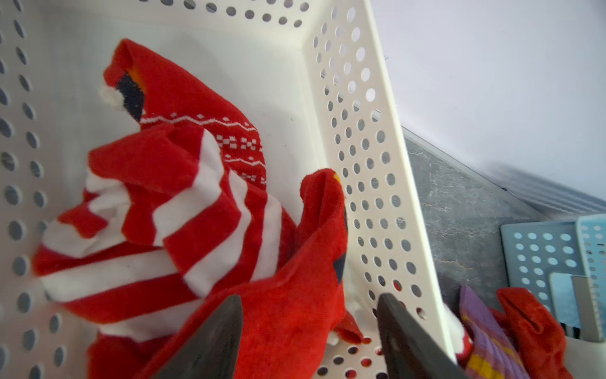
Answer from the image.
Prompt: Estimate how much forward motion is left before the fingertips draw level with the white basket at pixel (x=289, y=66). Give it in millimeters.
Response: 169 mm

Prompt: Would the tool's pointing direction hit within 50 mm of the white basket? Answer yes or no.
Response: No

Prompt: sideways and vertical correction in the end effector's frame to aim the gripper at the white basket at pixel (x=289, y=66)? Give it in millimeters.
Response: Left: 16 mm, then up: 92 mm

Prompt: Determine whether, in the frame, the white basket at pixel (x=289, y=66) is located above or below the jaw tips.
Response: Above

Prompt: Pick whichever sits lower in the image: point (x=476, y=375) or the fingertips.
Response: Point (x=476, y=375)

